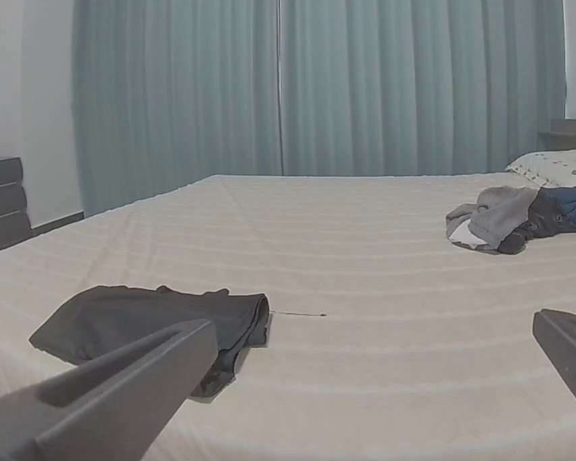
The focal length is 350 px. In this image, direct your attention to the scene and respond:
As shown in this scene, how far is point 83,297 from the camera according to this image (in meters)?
0.573

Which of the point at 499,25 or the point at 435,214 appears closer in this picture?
the point at 435,214

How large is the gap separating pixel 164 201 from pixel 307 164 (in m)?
0.923

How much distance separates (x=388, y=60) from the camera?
169.0 centimetres

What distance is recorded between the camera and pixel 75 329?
49.8 centimetres

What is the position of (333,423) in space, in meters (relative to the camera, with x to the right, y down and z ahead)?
(0.039, 0.199, 0.347)

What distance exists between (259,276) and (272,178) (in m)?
1.112

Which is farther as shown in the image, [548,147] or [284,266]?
[548,147]

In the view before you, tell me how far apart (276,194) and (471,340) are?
1.044m

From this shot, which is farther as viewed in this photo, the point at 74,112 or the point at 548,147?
the point at 74,112

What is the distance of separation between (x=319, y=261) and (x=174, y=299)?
0.299 meters

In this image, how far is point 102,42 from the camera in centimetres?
215.4

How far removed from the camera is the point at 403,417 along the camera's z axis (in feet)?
1.104

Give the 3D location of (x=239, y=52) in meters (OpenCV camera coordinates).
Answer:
(-0.318, -1.022, 1.904)

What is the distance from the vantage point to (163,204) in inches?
51.48

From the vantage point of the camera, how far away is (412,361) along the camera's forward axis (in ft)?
1.359

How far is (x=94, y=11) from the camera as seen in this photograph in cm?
210.4

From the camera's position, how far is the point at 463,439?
295 millimetres

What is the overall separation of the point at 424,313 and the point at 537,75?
181.1 cm

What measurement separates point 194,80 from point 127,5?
787 mm

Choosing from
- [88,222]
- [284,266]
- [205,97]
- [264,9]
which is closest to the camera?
[284,266]

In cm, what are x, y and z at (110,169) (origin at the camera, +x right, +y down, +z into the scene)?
(-128.4, -38.5, 242.5)

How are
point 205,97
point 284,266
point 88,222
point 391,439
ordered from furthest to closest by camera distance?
point 205,97
point 88,222
point 284,266
point 391,439
